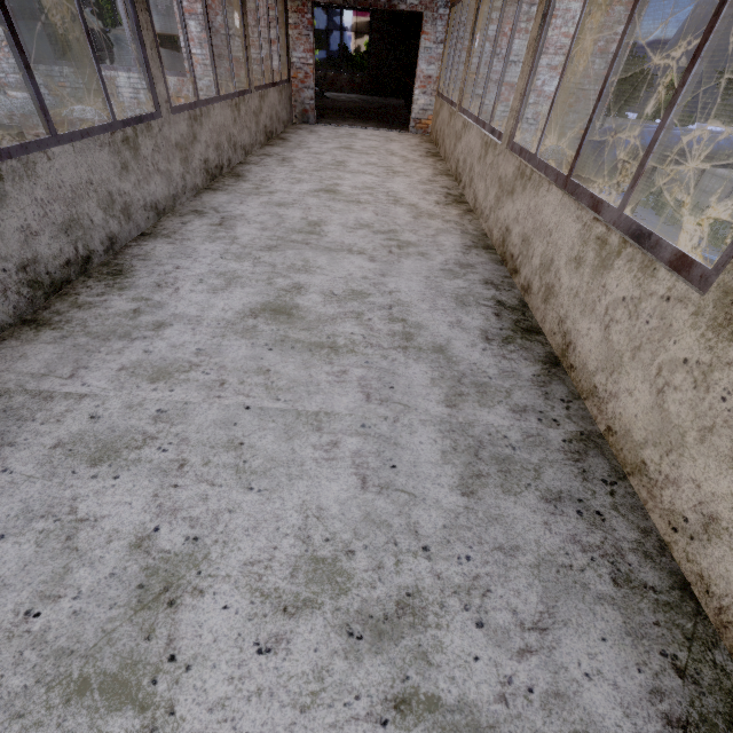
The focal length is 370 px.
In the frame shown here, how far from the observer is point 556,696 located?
1.09 m

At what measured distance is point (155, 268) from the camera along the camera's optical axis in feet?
9.61

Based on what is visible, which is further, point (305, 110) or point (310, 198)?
point (305, 110)

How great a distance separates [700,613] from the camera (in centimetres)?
129

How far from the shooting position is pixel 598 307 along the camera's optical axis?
2.03 m

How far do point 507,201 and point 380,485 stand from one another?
3.13m

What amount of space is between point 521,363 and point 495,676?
1648mm

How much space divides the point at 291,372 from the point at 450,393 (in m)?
0.91

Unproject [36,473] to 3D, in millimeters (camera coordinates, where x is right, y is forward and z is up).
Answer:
(-1369, 1519, -444)

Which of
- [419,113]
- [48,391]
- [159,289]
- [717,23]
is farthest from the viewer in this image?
[419,113]

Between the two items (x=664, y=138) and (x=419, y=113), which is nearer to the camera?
(x=664, y=138)

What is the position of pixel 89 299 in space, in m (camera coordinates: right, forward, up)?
(-1.91, 2.53, 0.46)

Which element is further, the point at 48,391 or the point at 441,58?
the point at 441,58

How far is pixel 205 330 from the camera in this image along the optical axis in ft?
7.71

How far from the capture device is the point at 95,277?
275 cm

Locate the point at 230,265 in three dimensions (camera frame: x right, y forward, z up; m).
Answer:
(-1.14, 3.07, 0.85)

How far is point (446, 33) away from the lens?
312 inches

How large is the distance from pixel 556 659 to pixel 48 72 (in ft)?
44.8

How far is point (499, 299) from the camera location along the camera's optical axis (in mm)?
2941

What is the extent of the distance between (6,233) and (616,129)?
10536mm

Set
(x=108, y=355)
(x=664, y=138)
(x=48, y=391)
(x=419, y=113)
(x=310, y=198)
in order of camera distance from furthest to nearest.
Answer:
(x=419, y=113) > (x=310, y=198) > (x=108, y=355) > (x=48, y=391) > (x=664, y=138)

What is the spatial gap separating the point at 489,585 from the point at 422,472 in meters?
0.50

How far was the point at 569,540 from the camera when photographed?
1.46 m
